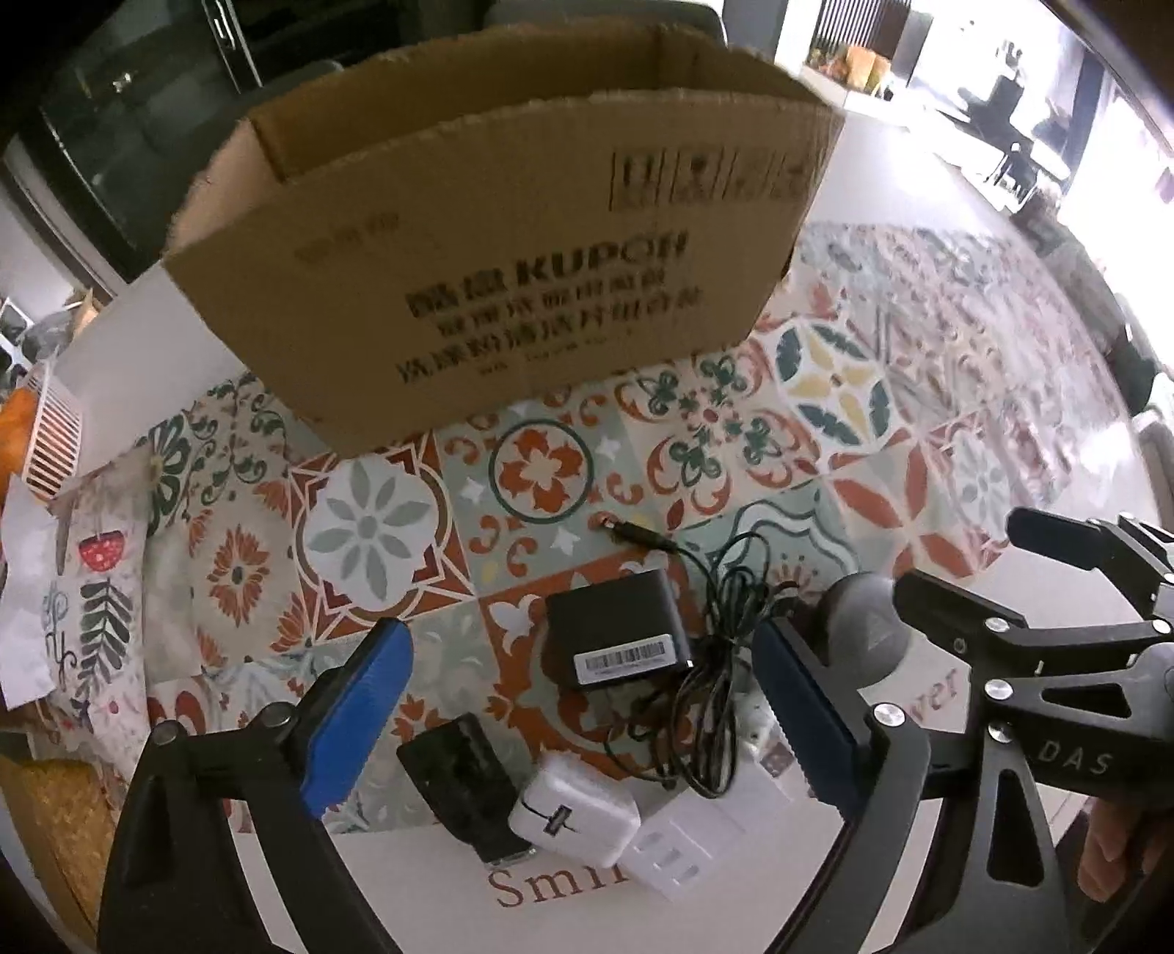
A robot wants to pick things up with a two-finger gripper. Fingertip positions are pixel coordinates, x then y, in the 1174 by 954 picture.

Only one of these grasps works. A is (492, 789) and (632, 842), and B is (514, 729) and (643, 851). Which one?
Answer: B

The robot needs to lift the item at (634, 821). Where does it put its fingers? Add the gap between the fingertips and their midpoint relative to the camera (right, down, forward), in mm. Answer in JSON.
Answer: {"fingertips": [[514, 754], [635, 837]], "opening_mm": 65, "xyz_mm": [-2, 125, 158]}

